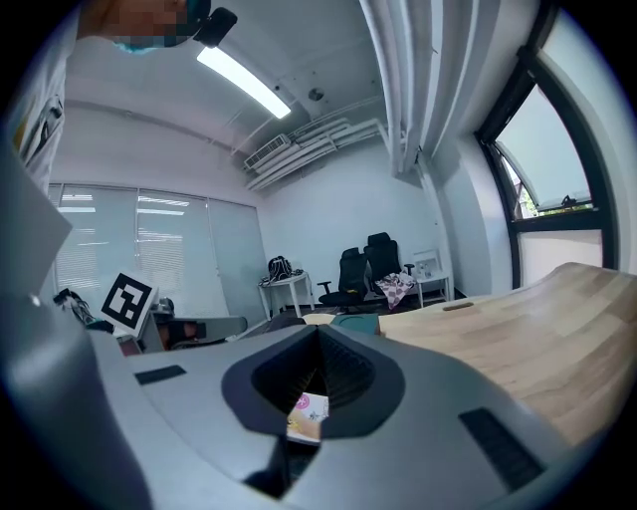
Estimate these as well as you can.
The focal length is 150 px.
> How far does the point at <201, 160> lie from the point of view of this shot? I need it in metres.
2.07
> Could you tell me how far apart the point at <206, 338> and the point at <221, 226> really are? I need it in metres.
2.77
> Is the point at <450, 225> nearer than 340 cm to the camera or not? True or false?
true
